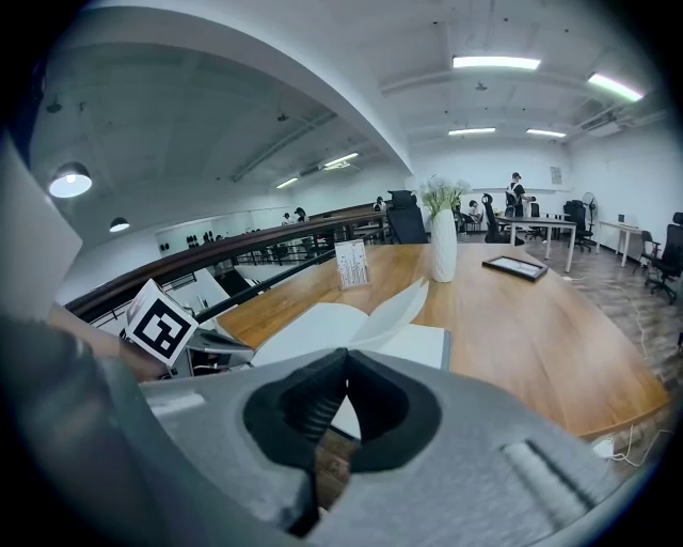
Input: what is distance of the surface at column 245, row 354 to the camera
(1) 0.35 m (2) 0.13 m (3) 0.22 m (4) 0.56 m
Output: (3) 0.22 m
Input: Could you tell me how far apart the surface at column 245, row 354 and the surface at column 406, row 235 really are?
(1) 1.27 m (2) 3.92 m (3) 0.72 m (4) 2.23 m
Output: (1) 1.27 m
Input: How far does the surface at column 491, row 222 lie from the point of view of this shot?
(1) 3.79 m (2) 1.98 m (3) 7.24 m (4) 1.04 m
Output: (2) 1.98 m
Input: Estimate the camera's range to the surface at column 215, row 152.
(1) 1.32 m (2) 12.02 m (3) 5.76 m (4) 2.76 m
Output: (4) 2.76 m
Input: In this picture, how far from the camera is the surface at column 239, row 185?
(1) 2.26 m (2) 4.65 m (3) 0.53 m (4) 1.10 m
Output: (2) 4.65 m
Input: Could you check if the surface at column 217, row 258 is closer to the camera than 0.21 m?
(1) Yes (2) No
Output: (2) No
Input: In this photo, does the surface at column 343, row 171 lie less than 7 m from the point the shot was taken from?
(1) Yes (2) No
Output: (1) Yes
